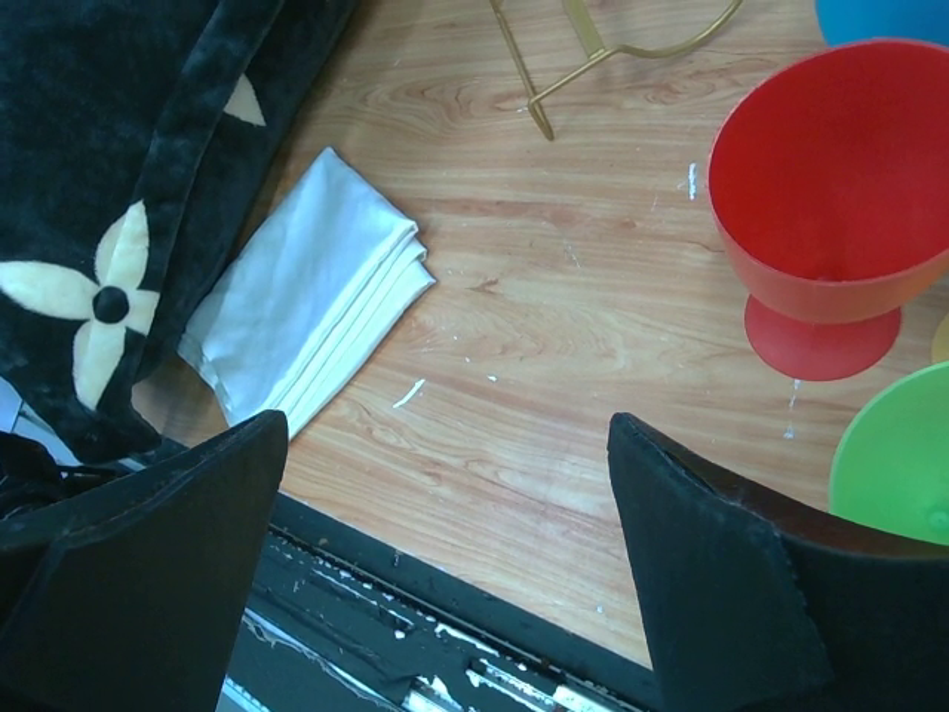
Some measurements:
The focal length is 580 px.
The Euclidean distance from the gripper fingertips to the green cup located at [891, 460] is 158 millimetres.
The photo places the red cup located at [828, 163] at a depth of 229 millimetres.
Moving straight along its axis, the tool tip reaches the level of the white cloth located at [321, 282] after 290 millimetres.
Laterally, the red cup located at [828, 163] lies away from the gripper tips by 150 millimetres right.
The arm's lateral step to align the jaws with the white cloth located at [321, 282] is 124 millimetres left.
